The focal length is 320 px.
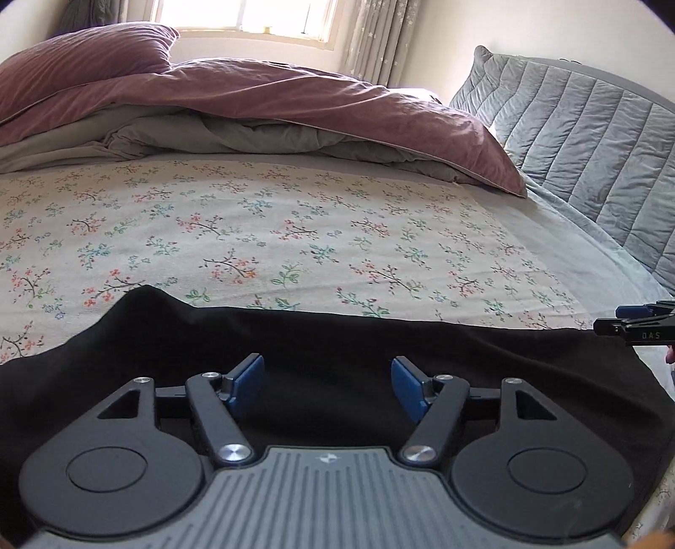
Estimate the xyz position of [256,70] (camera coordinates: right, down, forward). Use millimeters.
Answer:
(-164, -505, 588)

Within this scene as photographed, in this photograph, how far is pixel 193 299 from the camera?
27.3cm

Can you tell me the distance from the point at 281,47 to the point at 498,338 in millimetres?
2486

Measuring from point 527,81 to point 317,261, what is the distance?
1448 mm

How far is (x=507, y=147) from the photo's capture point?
1.109 metres

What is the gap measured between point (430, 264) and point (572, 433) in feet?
1.222

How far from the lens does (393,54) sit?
1.913 m

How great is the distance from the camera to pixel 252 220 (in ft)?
1.337

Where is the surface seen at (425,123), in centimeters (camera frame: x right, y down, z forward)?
(24.8, -41.5, 68.9)

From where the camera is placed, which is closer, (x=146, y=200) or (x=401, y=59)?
(x=146, y=200)

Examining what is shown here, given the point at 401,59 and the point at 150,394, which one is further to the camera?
the point at 401,59

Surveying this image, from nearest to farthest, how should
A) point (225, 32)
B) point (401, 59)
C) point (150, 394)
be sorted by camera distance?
point (150, 394) → point (225, 32) → point (401, 59)

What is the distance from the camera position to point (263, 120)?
0.578 m

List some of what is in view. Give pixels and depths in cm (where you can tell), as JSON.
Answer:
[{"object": "floral sheet", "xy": [262, 228], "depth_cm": 39.5}, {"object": "mauve duvet", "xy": [262, 97], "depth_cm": 55.6}, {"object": "window", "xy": [249, 16]}, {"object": "grey quilted headboard cover", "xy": [591, 139]}]

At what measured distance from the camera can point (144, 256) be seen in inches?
12.13

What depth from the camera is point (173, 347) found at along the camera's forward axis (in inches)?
8.00

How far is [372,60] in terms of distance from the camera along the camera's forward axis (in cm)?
190.5

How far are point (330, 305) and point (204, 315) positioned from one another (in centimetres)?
12.3
